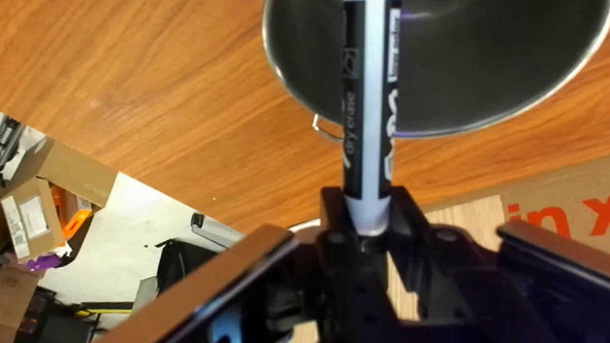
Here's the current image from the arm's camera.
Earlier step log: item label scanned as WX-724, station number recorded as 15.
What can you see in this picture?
My gripper is holding a dry erase marker above a dark, metal-rimmed bowl or pan on a wooden table, with cardboard boxes and other clutter around it.
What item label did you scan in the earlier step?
The item label I scanned was WX-724.
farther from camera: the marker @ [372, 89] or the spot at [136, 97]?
spot at [136, 97]
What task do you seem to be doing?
Moving a marker into or out of a container.
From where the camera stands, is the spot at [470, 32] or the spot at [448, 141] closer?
spot at [470, 32]
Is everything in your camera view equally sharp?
No, the nearby gripper is blurry.
